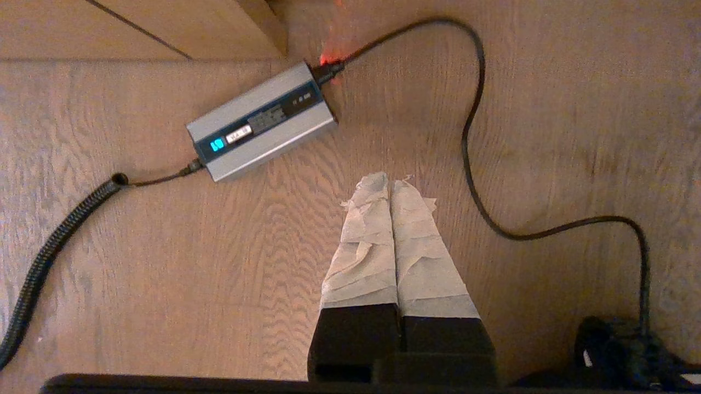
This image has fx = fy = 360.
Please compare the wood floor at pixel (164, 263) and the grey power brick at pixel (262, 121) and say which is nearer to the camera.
The grey power brick
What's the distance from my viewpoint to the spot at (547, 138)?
58.8 centimeters
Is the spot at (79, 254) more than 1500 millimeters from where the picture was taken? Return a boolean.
False
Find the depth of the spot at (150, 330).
67.8 centimeters
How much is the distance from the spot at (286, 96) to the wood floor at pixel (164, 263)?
38.5 centimeters
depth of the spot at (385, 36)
57.7 centimeters
